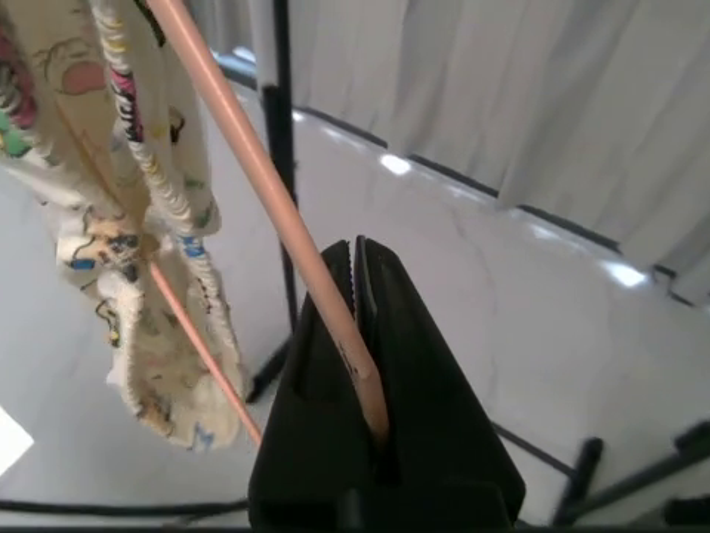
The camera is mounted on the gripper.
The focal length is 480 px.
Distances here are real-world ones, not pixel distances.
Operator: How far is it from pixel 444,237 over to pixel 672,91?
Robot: 0.66 meters
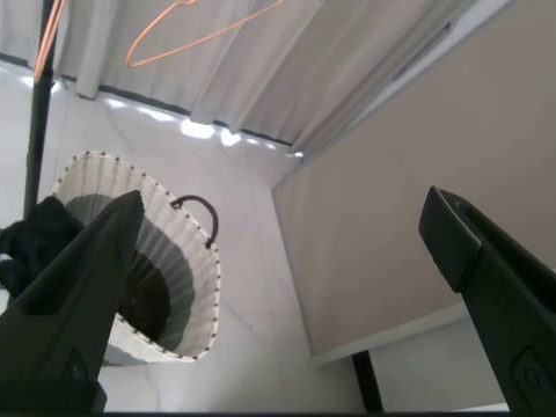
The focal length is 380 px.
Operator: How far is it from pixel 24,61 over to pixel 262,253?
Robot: 1.17 meters
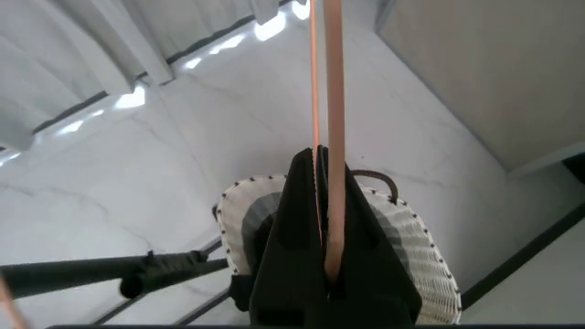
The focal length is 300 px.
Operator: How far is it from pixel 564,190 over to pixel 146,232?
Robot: 1.54 meters
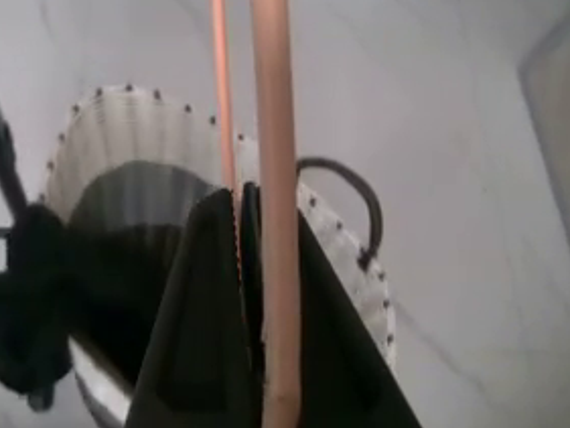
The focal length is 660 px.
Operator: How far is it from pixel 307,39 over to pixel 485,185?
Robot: 0.46 meters
